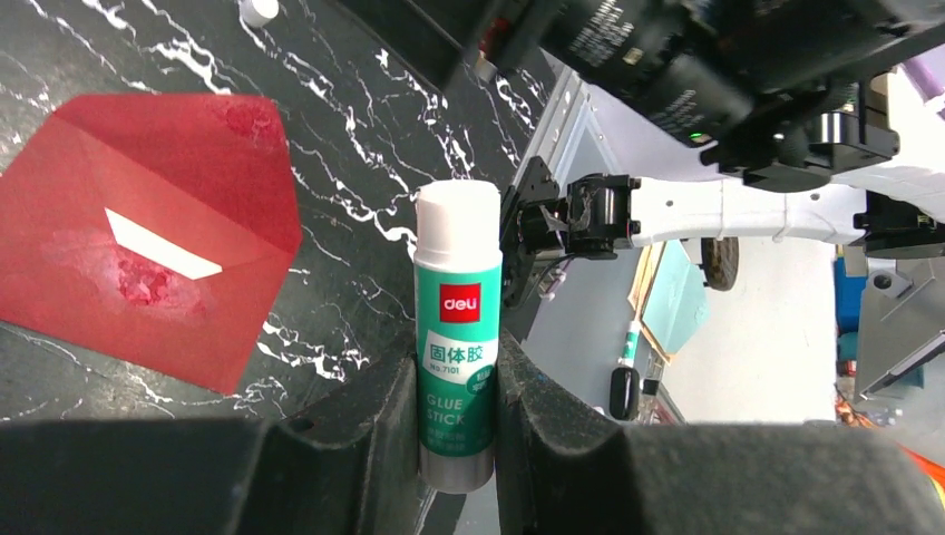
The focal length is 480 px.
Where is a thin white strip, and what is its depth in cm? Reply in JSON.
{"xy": [136, 239], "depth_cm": 28.9}
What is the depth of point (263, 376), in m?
0.349
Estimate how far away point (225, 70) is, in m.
0.338
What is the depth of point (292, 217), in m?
0.357
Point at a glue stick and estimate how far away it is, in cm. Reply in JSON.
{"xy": [457, 255], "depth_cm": 9.9}
